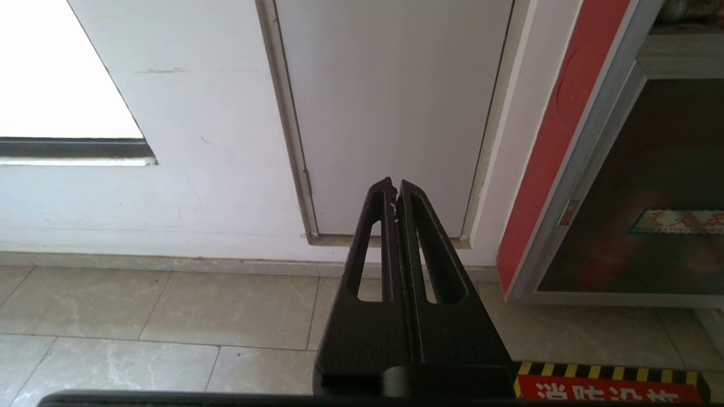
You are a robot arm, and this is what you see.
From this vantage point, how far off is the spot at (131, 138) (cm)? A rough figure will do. around 111 cm
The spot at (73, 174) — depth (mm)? around 1171 mm
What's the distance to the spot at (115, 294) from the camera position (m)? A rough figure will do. around 1.41 m
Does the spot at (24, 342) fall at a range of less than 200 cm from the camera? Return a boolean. true
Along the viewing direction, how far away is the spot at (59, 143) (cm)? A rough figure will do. around 115 cm
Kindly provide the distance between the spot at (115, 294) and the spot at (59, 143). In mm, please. around 589 mm
